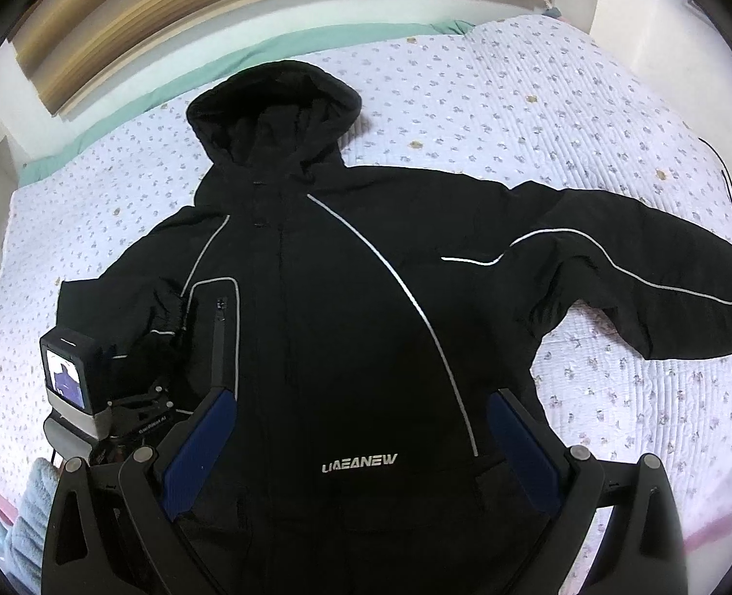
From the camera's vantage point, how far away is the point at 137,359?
272 millimetres

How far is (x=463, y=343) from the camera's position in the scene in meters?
0.271

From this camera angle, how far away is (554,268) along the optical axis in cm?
23.3

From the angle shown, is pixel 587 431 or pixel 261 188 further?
pixel 261 188

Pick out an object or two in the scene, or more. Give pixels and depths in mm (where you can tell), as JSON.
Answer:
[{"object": "white logo", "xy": [360, 462], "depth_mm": 247}, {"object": "black hooded jacket", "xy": [327, 320], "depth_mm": 304}, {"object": "thin black cable", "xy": [728, 185]}, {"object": "wooden panel", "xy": [122, 34]}, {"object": "light-blue fuzzy sleeve", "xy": [30, 514]}]

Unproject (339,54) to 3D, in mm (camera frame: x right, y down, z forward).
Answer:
(-54, -500, 469)

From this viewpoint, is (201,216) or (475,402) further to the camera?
(201,216)

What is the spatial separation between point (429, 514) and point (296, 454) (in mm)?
139

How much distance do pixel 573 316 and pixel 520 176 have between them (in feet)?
0.655

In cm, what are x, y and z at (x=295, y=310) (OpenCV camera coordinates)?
(-7.4, 1.3, 31.3)

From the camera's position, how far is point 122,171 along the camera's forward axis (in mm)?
437

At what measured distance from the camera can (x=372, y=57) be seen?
45.4 cm

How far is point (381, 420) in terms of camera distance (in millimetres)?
260

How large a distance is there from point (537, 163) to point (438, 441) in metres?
0.383

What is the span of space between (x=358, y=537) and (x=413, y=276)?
0.263 meters

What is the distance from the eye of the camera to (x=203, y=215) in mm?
358

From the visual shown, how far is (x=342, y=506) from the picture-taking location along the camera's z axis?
0.231 metres
